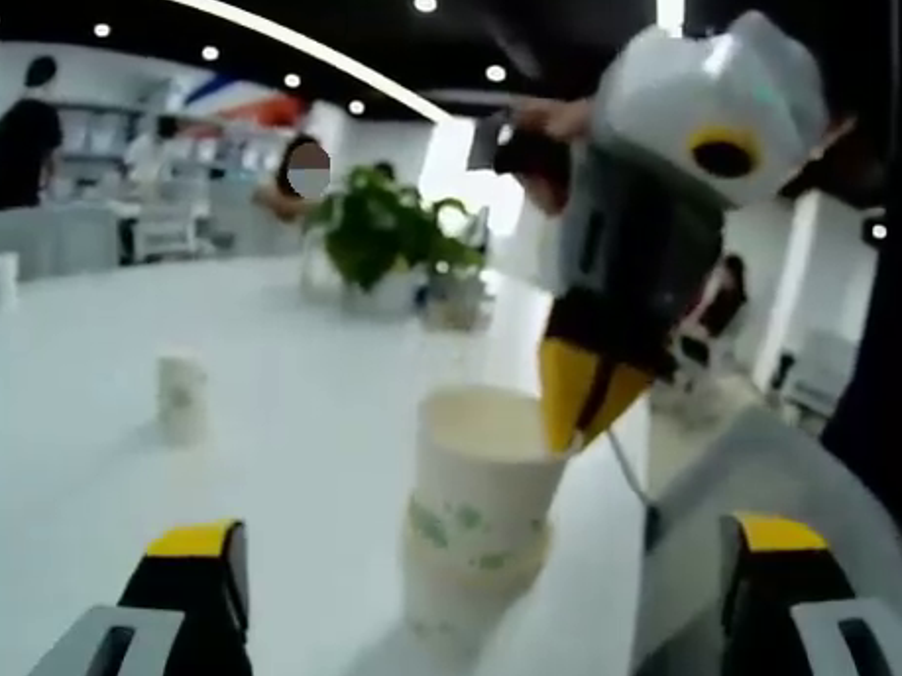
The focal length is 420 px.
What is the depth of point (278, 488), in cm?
30.7
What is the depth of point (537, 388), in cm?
68.0
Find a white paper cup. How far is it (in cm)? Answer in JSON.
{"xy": [179, 374], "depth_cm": 29.9}
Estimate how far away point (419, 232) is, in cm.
80.8
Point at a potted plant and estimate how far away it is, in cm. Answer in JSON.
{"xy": [384, 236], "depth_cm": 78.4}
